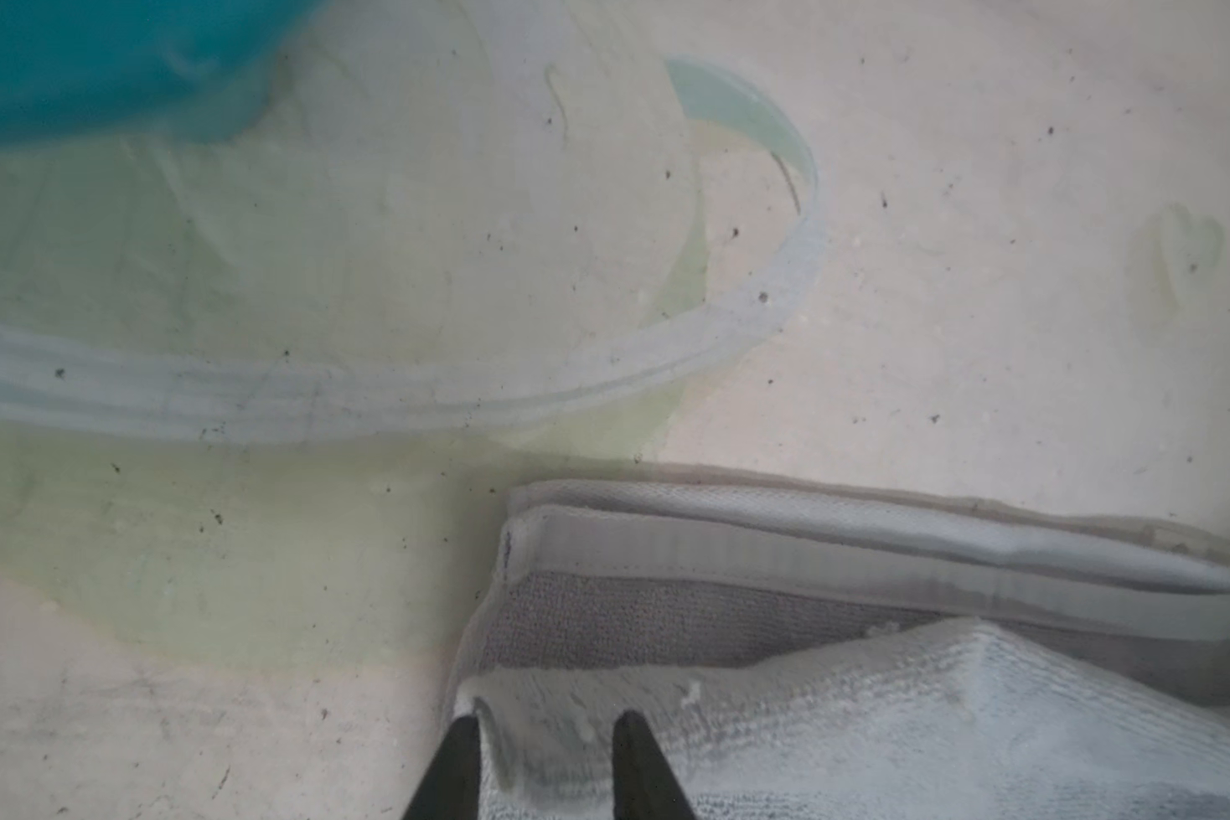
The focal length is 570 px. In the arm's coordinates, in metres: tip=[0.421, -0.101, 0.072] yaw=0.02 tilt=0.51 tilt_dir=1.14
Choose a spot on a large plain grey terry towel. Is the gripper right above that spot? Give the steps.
Large plain grey terry towel: pixel (924, 812)
Where the gripper would land: (526, 711)
Error right in the image: about 0.128 m
Error up in the image: about -0.058 m
Image right, in the arm's axes = (cos(yaw), sin(yaw)) = (cos(0.02), sin(0.02)) = (1.000, 0.020)
Image up, in the arm's axes = (-sin(yaw), cos(yaw)) = (-0.020, 1.000)
Move = error right * image right + error up * image up = 0.128 * (1.000, 0.020) + (-0.058) * (-0.020, 1.000) = (0.129, -0.055) m
New position = tip + move = (0.421, -0.101) + (0.129, -0.055) = (0.550, -0.156) m
Length of the move = sqrt(0.129^2 + (-0.055)^2) = 0.140 m
Lined up (within 0.02 m)? 0.140 >= 0.02, so no
